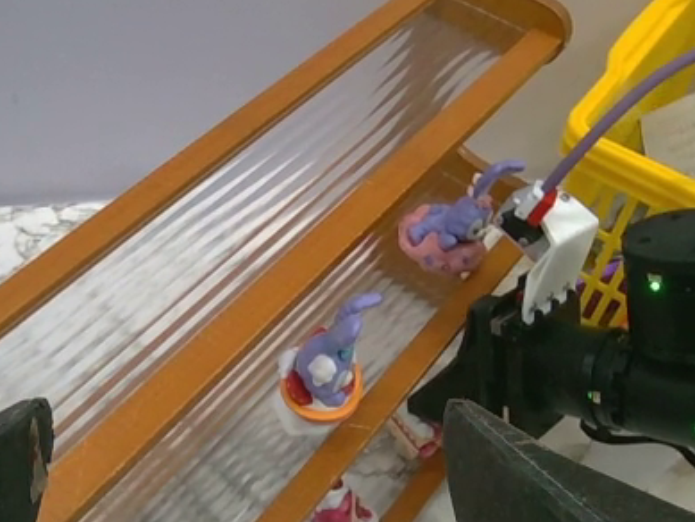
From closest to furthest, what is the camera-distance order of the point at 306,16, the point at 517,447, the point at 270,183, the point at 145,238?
the point at 517,447 → the point at 145,238 → the point at 270,183 → the point at 306,16

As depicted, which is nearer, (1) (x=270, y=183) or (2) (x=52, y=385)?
(2) (x=52, y=385)

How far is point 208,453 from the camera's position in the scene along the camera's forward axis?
0.549m

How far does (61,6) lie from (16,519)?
1.830 ft

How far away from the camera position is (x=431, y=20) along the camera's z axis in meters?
0.466

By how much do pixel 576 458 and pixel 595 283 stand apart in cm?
15.0

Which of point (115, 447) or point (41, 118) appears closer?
point (115, 447)

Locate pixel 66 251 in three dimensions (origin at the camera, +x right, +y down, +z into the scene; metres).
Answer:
(-0.128, -0.005, 0.310)

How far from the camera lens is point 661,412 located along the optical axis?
0.381 metres

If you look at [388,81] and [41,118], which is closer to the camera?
[388,81]

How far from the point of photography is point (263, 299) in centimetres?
30.7

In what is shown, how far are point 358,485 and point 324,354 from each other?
235 mm

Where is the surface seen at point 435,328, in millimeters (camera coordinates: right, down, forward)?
(58, 45, 473)

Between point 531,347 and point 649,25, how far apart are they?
302mm

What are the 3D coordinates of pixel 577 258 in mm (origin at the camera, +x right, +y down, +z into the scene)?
(138, -1, 440)

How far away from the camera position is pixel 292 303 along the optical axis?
0.308m

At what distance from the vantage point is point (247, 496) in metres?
0.528

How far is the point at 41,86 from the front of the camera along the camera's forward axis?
0.631m

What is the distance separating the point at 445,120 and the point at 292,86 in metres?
0.087

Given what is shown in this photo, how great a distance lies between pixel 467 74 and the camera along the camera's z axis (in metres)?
0.446

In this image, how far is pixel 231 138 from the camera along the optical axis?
365 millimetres

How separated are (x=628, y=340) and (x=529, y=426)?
0.081 m

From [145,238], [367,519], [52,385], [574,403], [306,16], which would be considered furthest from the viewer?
[306,16]
